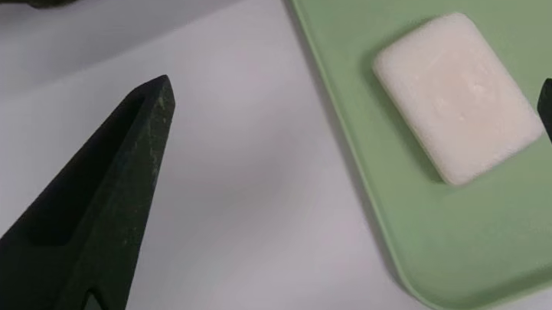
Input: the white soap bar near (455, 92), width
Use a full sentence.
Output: For the white soap bar near (455, 92), the width is 6.0 cm.
